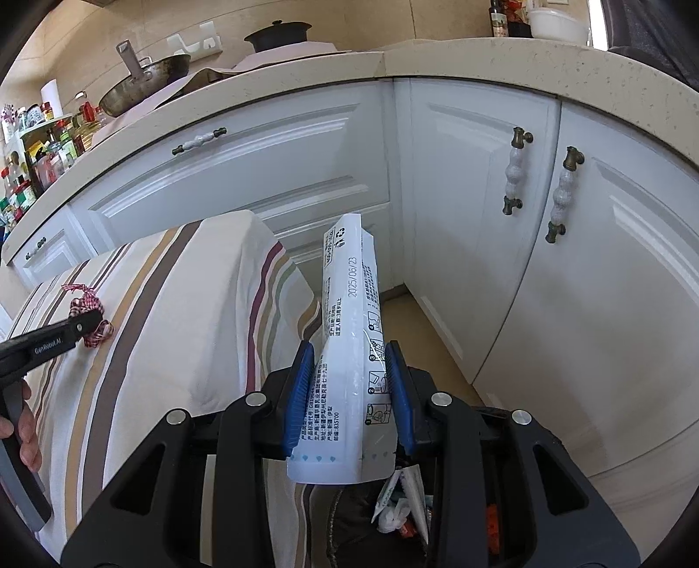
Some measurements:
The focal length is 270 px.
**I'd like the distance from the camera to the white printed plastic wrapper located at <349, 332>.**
10.5 cm

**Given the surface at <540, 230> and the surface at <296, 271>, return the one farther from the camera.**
the surface at <296, 271>

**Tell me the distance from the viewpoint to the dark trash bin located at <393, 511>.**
25.6 cm

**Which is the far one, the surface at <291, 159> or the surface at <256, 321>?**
the surface at <291, 159>

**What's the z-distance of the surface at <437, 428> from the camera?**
6.7 cm

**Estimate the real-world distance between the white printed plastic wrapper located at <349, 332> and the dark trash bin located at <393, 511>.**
32.6 cm

